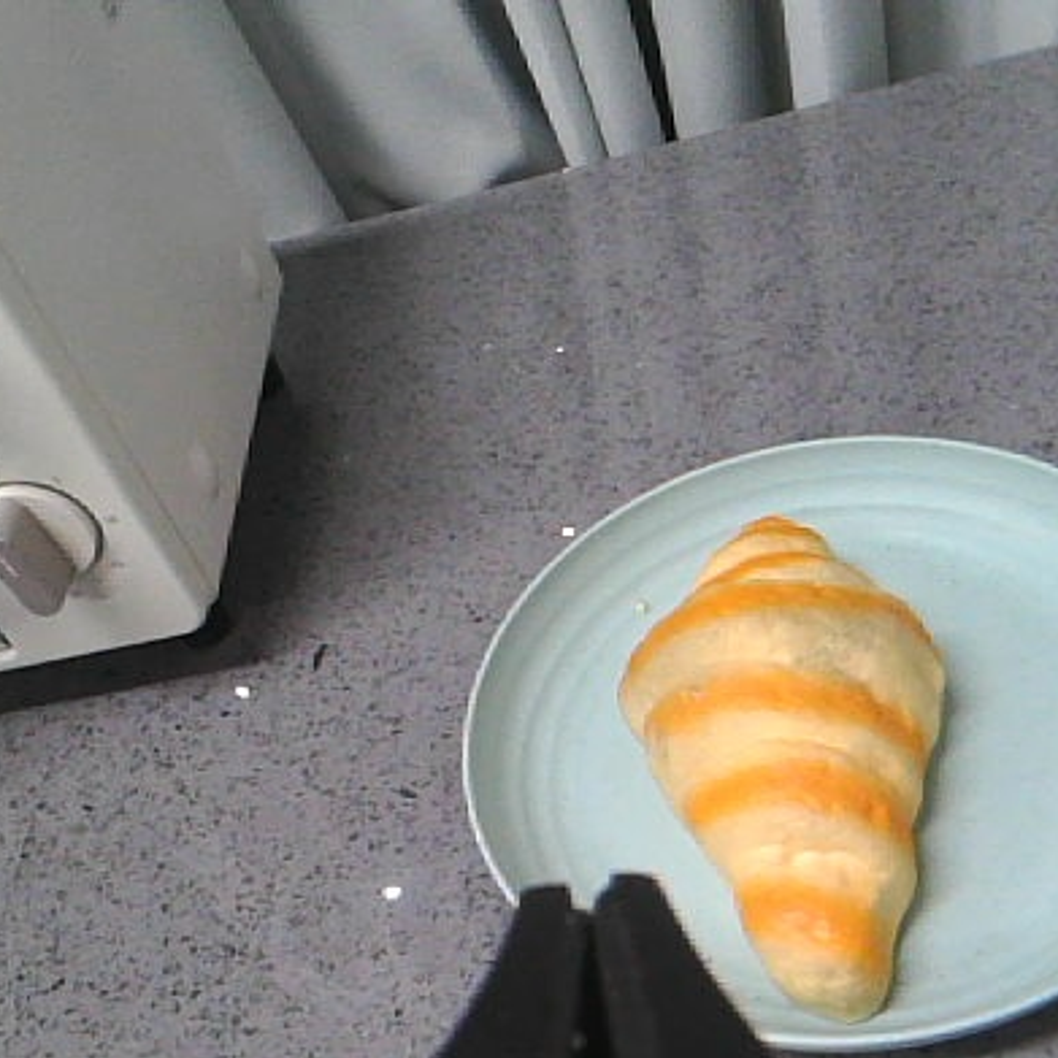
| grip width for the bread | 74 millimetres |
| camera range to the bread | 321 millimetres |
